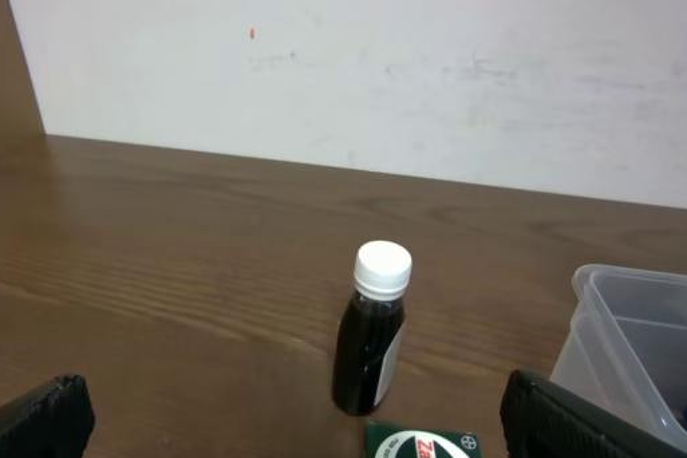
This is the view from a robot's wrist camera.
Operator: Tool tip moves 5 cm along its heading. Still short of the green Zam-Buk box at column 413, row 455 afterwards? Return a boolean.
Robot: True
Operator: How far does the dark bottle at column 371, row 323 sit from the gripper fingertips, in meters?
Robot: 0.16 m
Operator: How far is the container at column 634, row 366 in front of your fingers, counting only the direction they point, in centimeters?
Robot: 8 cm
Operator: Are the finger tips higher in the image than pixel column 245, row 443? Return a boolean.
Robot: True
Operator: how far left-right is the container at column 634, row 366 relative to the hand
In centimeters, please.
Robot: Right: 16 cm
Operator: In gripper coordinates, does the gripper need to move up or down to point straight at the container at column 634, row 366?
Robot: Down
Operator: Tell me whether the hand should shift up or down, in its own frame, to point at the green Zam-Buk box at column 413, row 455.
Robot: Down
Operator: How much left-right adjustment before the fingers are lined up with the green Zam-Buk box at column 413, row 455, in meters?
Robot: Right: 0.07 m
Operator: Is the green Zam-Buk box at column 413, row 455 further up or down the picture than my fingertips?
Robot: Down
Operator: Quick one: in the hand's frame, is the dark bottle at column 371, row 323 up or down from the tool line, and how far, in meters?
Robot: Down: 0.08 m
